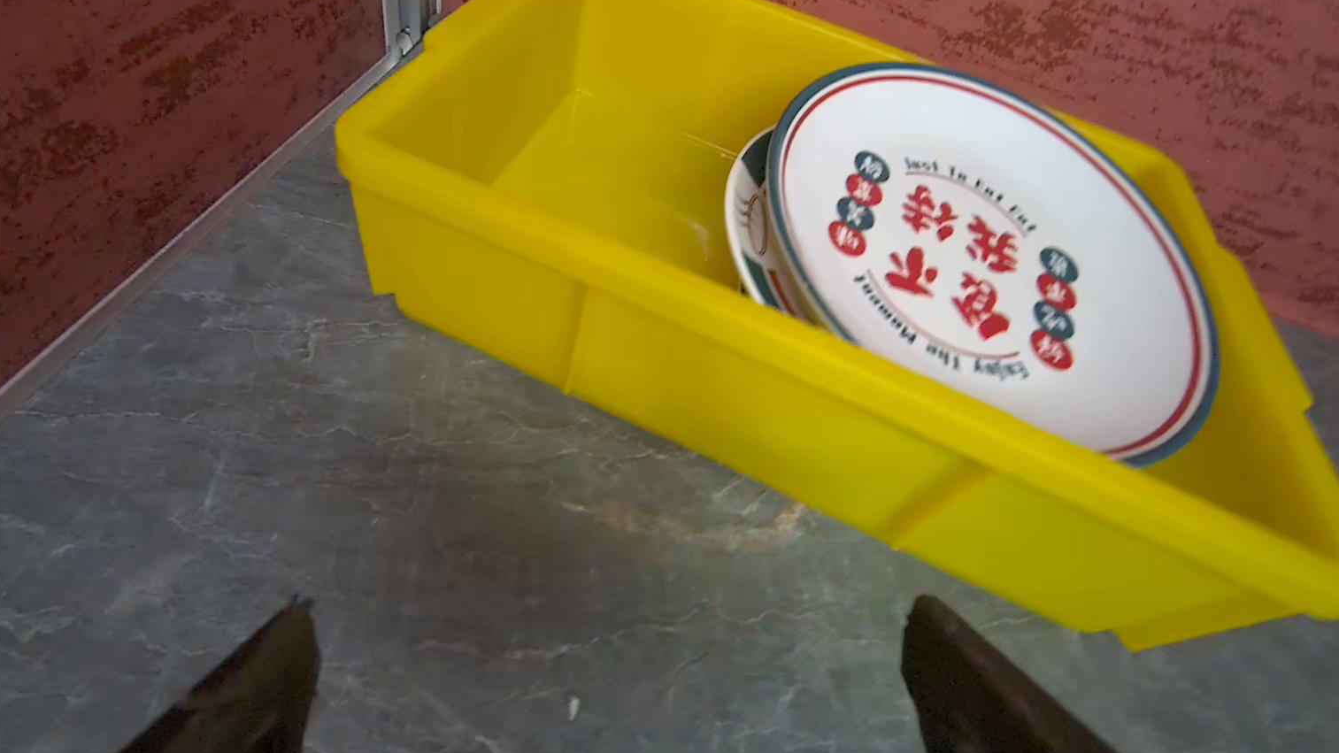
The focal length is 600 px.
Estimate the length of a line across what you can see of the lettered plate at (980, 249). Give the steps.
Actual size ≈ 19.6 cm
Edges: (770, 145), (1216, 346)
Apparent size = sqrt((1216 - 770)^2 + (346 - 145)^2) = 489 px
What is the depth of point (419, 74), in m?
0.243
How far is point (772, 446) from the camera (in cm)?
23.5
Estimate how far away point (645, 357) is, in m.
0.226
